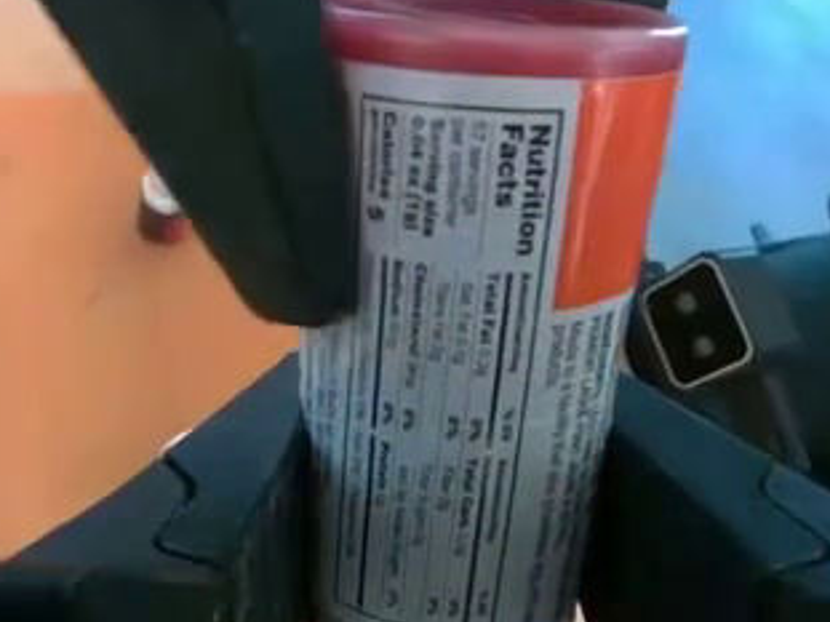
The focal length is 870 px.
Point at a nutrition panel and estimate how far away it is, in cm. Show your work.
Location: (495, 286)
Endpoints: (304, 359), (601, 368)
Size in pixels = √((601 - 304)² + (368 - 359)²) = 297 px
True size ≈ 2.7 cm
Distance = focal length × true size / size in pixels = 870 × 2.7 / 297 = 7.9 cm
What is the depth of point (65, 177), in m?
0.330
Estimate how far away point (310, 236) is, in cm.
7.2
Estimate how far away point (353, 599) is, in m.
0.085
